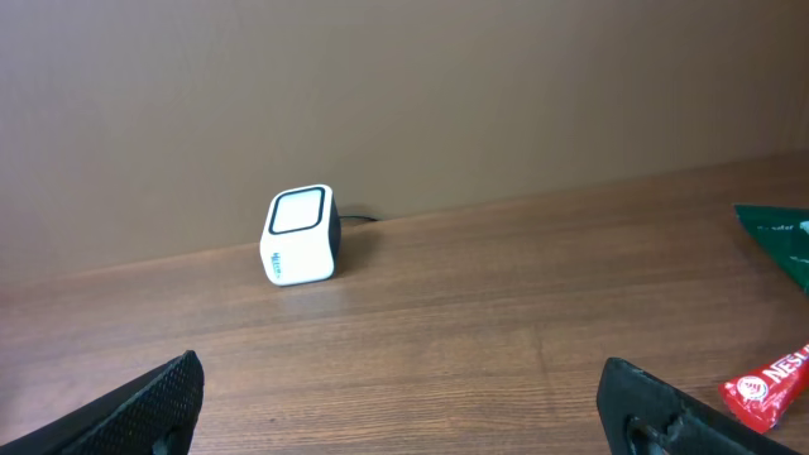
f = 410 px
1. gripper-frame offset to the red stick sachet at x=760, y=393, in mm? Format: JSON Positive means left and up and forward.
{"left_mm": -227, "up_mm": -132, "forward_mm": 120}
